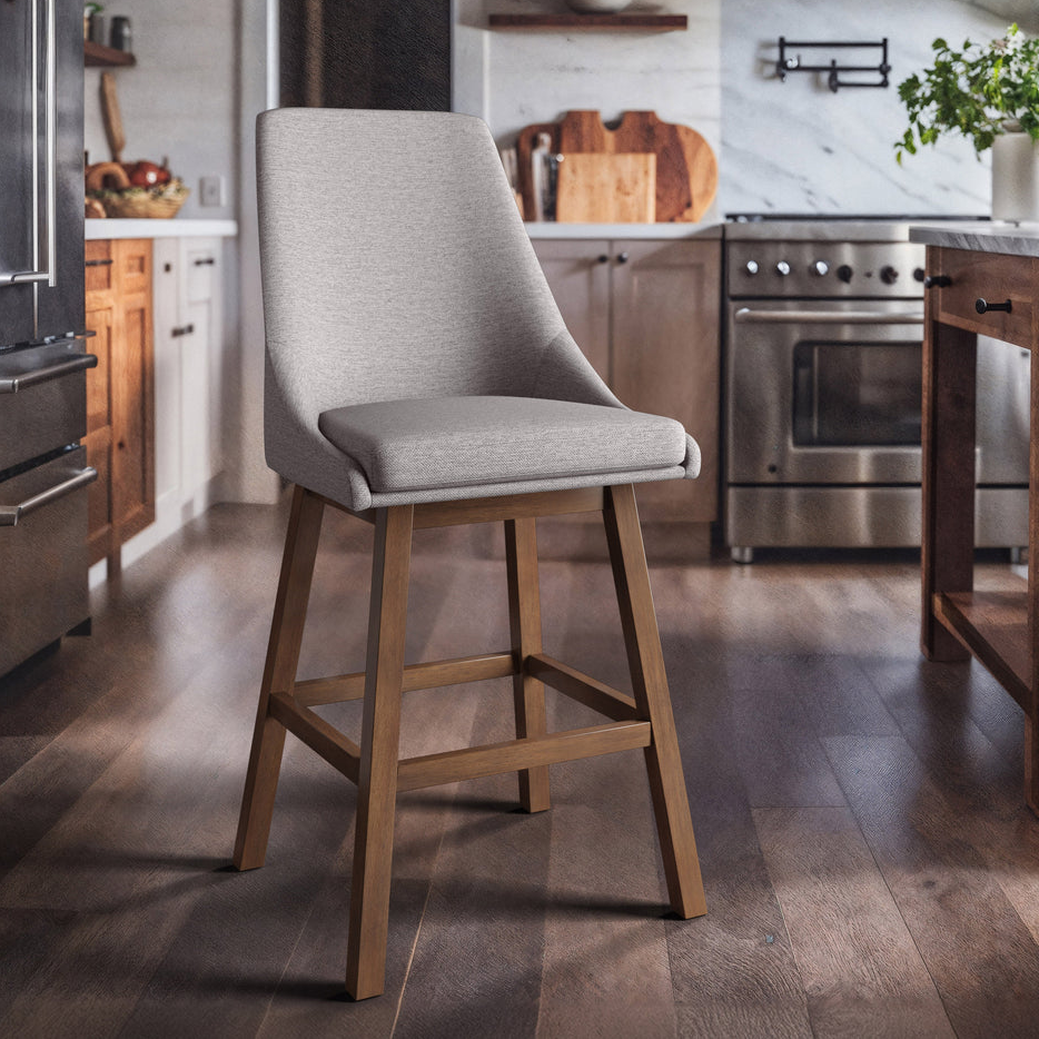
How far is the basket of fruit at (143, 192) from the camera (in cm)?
414.8
